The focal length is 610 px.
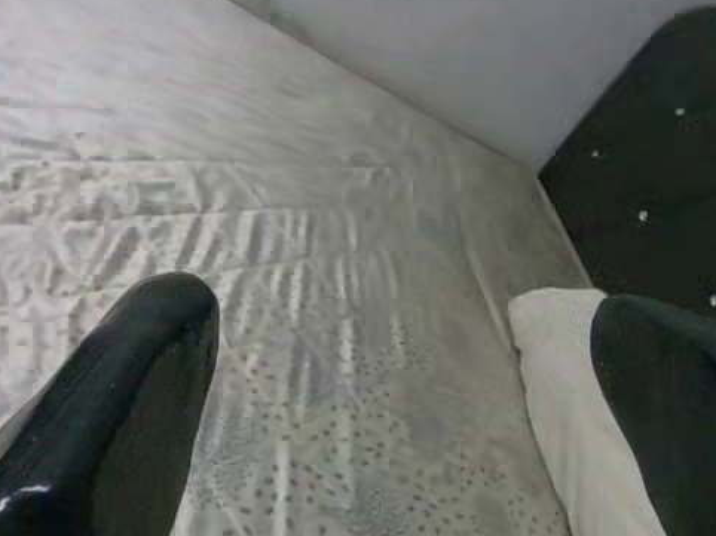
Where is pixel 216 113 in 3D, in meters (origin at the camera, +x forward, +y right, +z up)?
(0.908, -0.210, 0.231)

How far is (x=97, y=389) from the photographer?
68 millimetres

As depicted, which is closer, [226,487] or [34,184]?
[226,487]

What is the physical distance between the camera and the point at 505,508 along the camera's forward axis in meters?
0.625

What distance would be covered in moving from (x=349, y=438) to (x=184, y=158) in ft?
1.390

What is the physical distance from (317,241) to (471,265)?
1.039 ft

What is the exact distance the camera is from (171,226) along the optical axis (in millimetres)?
667

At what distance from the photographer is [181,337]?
8.3 centimetres

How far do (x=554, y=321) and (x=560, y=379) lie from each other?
0.333 ft

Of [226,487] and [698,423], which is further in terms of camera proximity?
[226,487]

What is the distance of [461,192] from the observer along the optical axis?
1206 millimetres

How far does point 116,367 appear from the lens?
0.233 ft

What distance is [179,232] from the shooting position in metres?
0.664

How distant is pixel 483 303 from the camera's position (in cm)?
92.8

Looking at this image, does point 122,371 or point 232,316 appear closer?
point 122,371

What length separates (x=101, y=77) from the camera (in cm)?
81.4

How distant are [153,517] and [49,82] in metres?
0.798

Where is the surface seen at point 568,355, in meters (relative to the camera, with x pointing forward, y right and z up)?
(0.766, 0.272, -0.113)

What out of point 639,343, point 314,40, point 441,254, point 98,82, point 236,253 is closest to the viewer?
point 639,343

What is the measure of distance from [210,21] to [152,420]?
1.218 m

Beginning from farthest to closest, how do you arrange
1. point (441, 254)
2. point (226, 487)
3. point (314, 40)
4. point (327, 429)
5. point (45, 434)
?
1. point (314, 40)
2. point (441, 254)
3. point (327, 429)
4. point (226, 487)
5. point (45, 434)

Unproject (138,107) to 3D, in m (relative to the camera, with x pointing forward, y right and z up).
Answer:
(0.809, -0.290, 0.213)

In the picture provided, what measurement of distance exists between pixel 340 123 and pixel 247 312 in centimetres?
60.3
